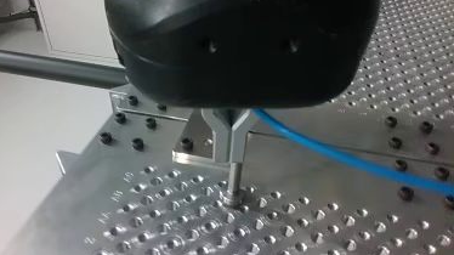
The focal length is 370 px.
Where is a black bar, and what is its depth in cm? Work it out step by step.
Pixel: (61, 71)
Edges: (31, 76), (34, 55)
Apparent span = √((34 − 31)² + (76 − 55)²) = 21 px
True span ≈ 2.7 cm
Distance = focal length × true span / apparent span = 370 × 2.7 / 21 = 47.6 cm
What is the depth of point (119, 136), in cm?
32.3
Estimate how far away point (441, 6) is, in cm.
56.6
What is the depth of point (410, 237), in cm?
24.6
